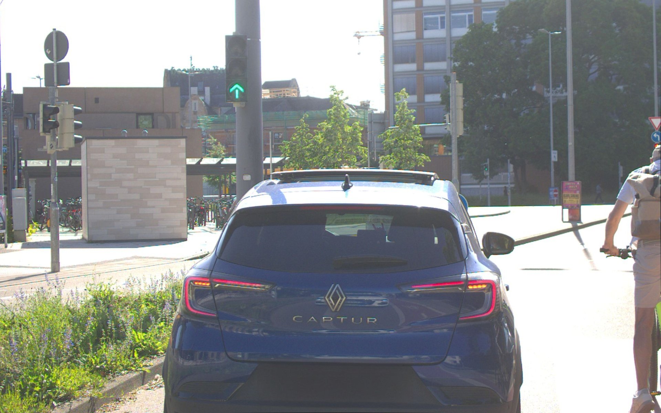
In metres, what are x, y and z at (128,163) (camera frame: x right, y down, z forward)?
(-5.45, -1.06, 32.27)

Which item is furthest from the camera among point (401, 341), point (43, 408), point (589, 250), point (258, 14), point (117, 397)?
point (589, 250)

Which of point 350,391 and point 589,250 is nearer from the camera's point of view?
point 350,391

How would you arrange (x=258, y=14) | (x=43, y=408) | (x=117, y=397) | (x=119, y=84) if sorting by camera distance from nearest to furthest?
(x=43, y=408)
(x=117, y=397)
(x=258, y=14)
(x=119, y=84)

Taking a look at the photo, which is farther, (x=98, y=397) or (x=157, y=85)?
(x=157, y=85)

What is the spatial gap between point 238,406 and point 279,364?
27cm

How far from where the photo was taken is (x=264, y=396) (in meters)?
5.39

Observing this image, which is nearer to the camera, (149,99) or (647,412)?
(647,412)

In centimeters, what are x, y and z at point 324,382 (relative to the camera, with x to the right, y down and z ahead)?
(-2, 84, 551)

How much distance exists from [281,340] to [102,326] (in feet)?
14.8

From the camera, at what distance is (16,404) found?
7186 mm

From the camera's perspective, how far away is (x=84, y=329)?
9337 mm

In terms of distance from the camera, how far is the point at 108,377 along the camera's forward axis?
8484mm

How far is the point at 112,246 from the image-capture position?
29114mm

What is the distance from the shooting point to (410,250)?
554 cm

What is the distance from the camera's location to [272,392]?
5.38 metres

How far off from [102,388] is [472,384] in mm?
3582

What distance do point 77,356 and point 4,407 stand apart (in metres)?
1.90

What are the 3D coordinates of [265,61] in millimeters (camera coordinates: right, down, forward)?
(-761, -1707, 14374)

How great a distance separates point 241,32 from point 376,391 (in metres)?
9.17

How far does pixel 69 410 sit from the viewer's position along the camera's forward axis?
24.2 ft

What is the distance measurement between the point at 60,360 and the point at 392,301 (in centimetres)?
336

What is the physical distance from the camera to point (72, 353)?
9.13 metres
